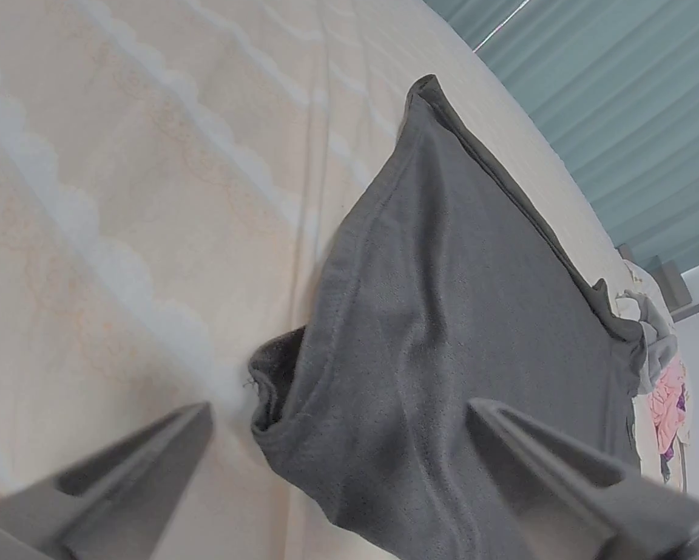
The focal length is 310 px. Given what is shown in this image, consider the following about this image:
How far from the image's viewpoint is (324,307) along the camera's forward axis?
12.5cm

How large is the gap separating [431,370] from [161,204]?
0.468 ft

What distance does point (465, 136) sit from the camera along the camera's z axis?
324 millimetres

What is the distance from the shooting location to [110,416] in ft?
0.25

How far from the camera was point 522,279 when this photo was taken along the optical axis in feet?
0.89

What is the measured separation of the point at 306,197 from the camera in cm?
15.4

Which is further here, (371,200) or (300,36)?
(300,36)

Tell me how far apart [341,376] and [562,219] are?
0.61 meters

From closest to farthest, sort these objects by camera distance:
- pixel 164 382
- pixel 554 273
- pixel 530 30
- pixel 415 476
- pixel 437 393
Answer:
pixel 164 382 < pixel 415 476 < pixel 437 393 < pixel 554 273 < pixel 530 30

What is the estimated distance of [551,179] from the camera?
0.67 metres

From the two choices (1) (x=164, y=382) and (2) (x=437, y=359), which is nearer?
(1) (x=164, y=382)

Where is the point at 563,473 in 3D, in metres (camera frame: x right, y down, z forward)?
(0.050, 0.046, 0.059)

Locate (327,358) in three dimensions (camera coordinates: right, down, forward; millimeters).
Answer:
(-8, 29, 116)

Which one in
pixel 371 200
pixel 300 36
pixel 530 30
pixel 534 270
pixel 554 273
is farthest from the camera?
pixel 530 30

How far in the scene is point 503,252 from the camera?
26.5 centimetres

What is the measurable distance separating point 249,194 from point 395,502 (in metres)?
0.14

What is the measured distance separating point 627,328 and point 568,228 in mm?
220

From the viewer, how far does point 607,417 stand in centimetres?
30.3

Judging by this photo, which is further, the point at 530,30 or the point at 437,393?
the point at 530,30

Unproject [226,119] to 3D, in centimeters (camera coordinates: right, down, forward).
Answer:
(-6.3, -8.1, 14.1)

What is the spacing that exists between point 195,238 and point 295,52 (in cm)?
18.5

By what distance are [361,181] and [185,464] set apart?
167 millimetres

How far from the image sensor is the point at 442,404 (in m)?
0.15
